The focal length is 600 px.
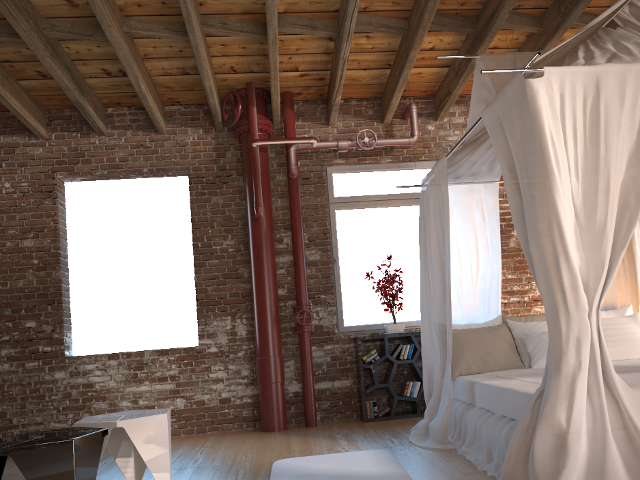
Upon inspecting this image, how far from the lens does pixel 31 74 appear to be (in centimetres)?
567

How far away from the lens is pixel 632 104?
298 cm

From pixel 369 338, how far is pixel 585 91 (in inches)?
137

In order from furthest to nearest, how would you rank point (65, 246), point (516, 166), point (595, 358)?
point (65, 246)
point (516, 166)
point (595, 358)

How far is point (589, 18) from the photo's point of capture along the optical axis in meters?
5.24

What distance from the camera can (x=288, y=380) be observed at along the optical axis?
6.07 m

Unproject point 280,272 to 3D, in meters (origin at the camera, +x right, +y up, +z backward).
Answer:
(-0.40, -0.33, -6.25)

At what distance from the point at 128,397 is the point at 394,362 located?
2662 millimetres

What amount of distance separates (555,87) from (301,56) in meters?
3.14

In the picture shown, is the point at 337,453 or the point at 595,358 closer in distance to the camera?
the point at 595,358

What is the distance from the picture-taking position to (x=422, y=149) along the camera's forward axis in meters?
6.56

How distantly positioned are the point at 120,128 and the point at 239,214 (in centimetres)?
149

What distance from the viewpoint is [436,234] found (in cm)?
465

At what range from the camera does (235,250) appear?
6259mm

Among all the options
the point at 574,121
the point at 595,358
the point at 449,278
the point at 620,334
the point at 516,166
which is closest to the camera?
the point at 595,358

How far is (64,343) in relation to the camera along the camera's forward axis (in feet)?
19.7

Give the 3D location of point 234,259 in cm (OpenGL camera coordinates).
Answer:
(-88, -21, -625)

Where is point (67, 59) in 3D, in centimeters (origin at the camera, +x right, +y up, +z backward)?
(-213, 151, -536)

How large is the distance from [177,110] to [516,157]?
14.0ft

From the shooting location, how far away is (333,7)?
4951 mm

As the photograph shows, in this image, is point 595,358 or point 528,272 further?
point 528,272

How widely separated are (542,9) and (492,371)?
304cm
